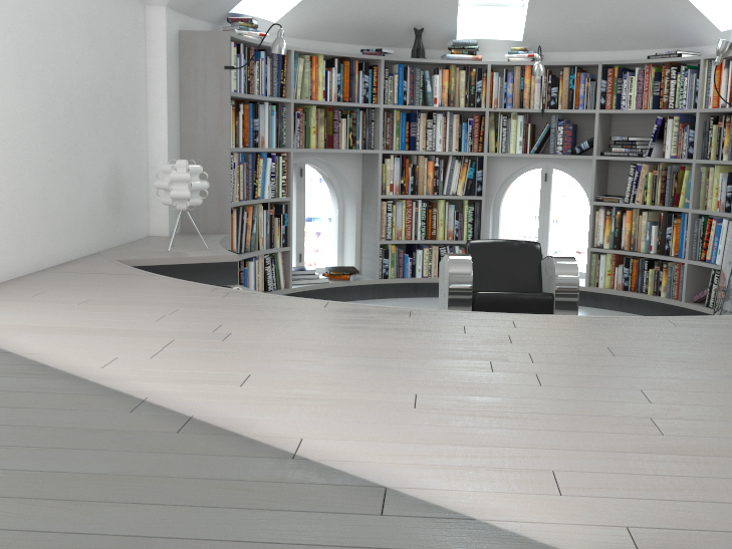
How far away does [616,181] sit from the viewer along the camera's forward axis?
761cm

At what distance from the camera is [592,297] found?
7523 millimetres

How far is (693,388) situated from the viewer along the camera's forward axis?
8.04ft

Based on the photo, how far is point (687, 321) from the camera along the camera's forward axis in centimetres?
341

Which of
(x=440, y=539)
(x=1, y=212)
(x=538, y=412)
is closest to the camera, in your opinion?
(x=440, y=539)

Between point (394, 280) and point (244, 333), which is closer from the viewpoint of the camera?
point (244, 333)

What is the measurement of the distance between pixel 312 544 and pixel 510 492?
17.1 inches

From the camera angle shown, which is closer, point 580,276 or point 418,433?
point 418,433

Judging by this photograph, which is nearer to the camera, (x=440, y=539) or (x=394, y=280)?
(x=440, y=539)

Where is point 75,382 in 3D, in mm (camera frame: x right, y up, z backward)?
(-774, -290, -2399)

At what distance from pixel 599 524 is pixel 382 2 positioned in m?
6.25

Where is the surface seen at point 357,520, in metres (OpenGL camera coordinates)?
(-0.01, -0.43, -1.56)

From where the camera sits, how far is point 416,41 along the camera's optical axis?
7.55 meters

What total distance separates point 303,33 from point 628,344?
5.04 metres

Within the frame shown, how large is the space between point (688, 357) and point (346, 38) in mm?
5383

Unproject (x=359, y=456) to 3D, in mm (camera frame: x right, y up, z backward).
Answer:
(-12, -384, -1879)

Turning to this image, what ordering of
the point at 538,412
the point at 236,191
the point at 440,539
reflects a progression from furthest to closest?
the point at 236,191
the point at 538,412
the point at 440,539

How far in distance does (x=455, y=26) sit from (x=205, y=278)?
12.3 feet

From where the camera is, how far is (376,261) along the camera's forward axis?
7.67 m

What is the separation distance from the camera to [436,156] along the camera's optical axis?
25.3 feet

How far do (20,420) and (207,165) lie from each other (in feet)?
13.8

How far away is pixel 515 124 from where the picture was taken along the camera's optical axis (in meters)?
7.67

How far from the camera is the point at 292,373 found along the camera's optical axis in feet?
8.31
